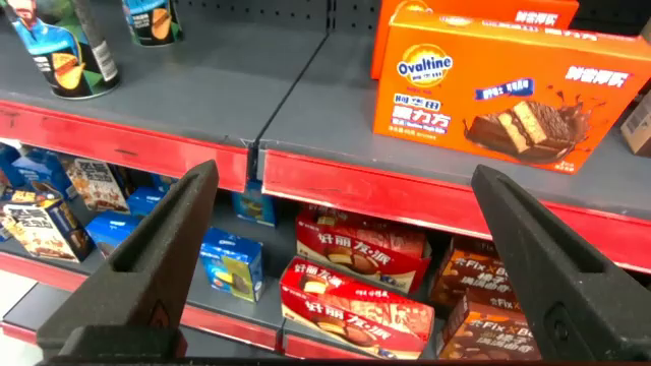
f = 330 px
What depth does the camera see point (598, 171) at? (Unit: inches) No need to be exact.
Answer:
It's roughly 11 inches from the lens.
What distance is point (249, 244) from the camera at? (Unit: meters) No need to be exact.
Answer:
Approximately 0.58 meters.
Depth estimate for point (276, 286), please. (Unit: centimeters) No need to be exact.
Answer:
The depth is 67 centimeters.
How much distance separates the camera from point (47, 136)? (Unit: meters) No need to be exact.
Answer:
It's about 0.35 meters away.
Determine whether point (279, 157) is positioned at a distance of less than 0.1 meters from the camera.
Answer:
no
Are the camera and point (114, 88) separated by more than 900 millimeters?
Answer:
no
